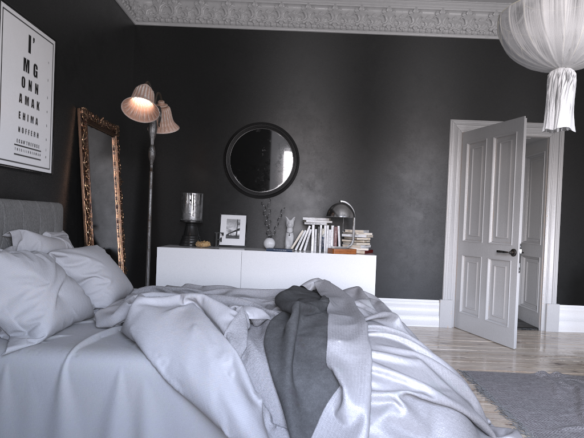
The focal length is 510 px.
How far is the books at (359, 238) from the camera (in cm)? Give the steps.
Endpoints: (342, 238), (370, 238)
Physical size ≈ 32.9 cm
Size in the image = 370 − 342 = 28 px
Depth = focal length × physical size ÷ size in the image = 510 × 32.9 ÷ 28 = 599.2 cm
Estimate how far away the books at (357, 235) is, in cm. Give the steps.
Endpoints: (341, 235), (373, 235)
Physical size ≈ 37.0 cm
Size in the image = 373 − 341 = 32 px
Depth = focal length × physical size ÷ size in the image = 510 × 37.0 ÷ 32 = 589.7 cm
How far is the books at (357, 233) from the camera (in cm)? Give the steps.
Endpoints: (342, 233), (372, 234)
Physical size ≈ 36.2 cm
Size in the image = √((372 − 342)² + (234 − 233)²) = 30 px
Depth = focal length × physical size ÷ size in the image = 510 × 36.2 ÷ 30 = 615.4 cm
